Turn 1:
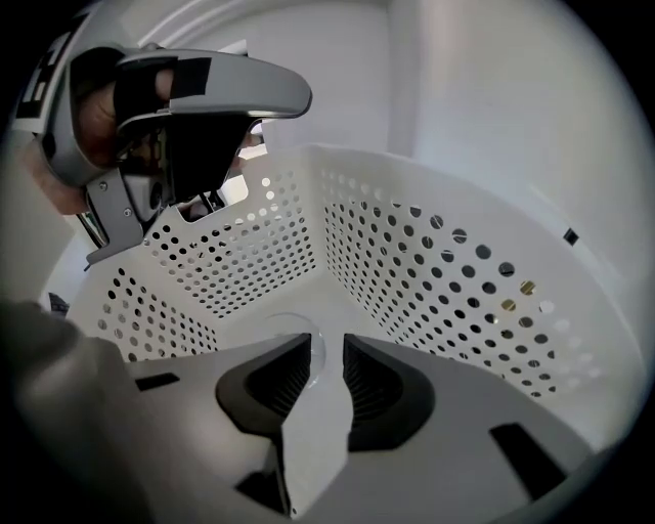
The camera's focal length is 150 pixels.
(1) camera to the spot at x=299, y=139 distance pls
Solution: ~1.122 m
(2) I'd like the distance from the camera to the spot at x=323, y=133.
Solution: ~1.086 m
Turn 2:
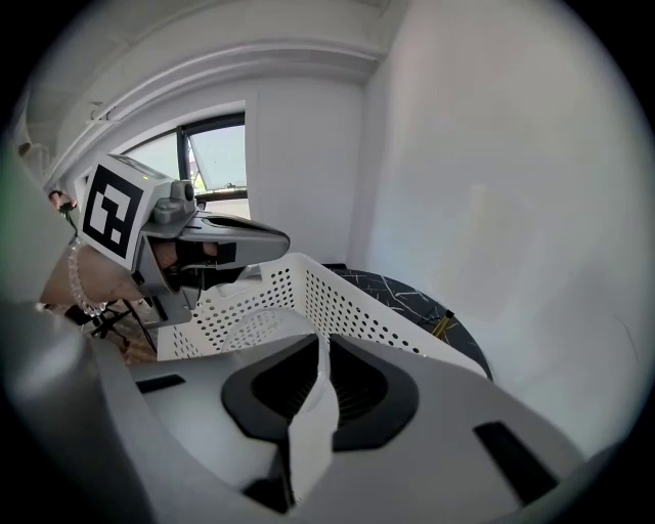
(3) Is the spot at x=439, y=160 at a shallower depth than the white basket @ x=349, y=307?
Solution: Nope
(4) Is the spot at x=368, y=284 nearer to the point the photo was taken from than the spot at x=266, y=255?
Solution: Nope
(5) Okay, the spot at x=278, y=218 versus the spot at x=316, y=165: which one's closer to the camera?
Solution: The spot at x=316, y=165
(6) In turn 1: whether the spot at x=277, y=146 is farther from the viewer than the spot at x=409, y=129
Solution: Yep
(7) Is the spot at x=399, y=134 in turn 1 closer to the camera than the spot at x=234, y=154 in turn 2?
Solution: Yep
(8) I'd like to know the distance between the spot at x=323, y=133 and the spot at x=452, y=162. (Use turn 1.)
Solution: ~1.066 m
